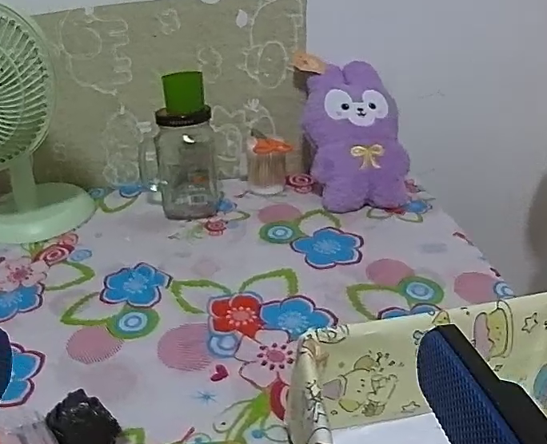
Query: The yellow patterned box at pixel (x=321, y=438) and the purple plush at pixel (x=359, y=141): distance?
Result: approximately 483 millimeters
Query: Now determine: the yellow patterned box at pixel (x=321, y=438) or the point at (x=221, y=66), which is farther from the camera?
Result: the point at (x=221, y=66)
Query: How far is it from the point at (x=23, y=267) over to the point at (x=215, y=260)?
Result: approximately 234 millimeters
Query: Give the range difference of the purple plush at pixel (x=359, y=141) relative to the point at (x=215, y=260).
Result: approximately 90 millimeters
Query: Tell me if the point at (x=220, y=113) is beyond 1000 millimeters from the camera.
Result: no
Query: in the picture how much farther away the point at (x=54, y=146) is than the point at (x=23, y=267)
Result: approximately 189 millimeters
Query: please estimate depth for the point at (x=258, y=192)
Result: approximately 716 millimeters
